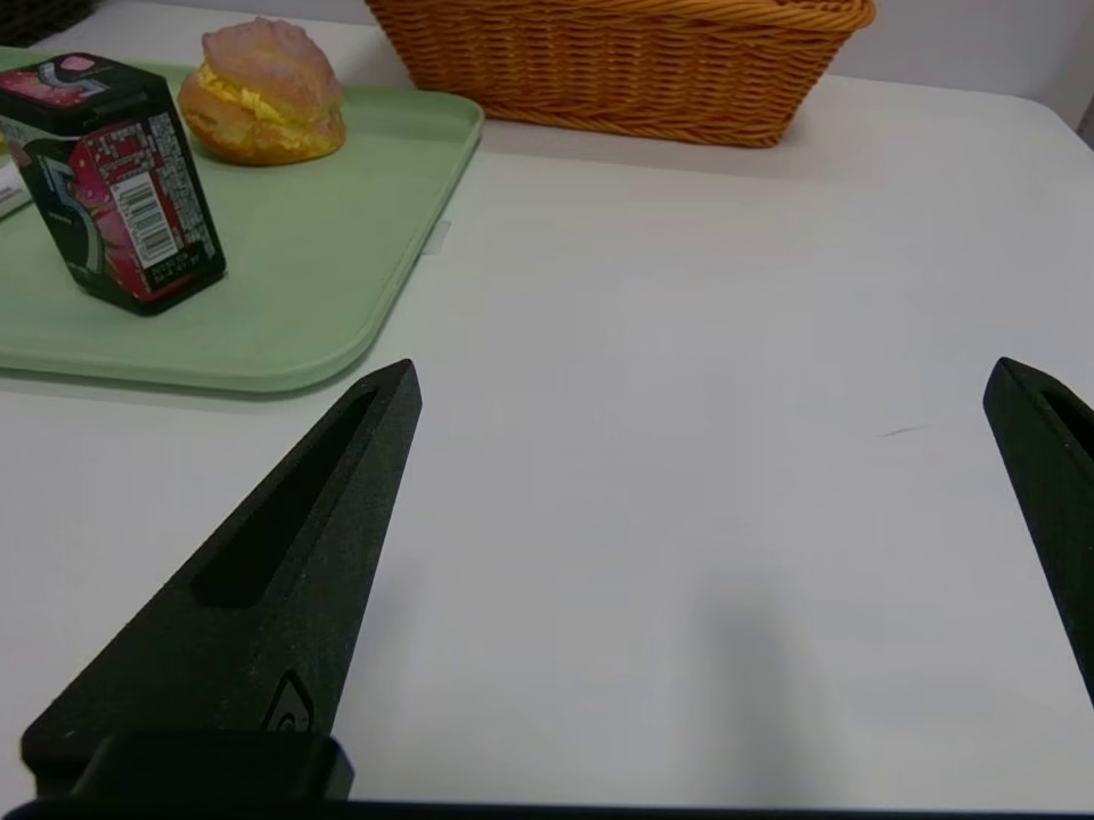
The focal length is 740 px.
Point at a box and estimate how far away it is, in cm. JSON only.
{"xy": [111, 183], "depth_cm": 24.2}
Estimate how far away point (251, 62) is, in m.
0.344
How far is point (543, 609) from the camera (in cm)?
20.2
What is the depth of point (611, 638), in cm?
19.7
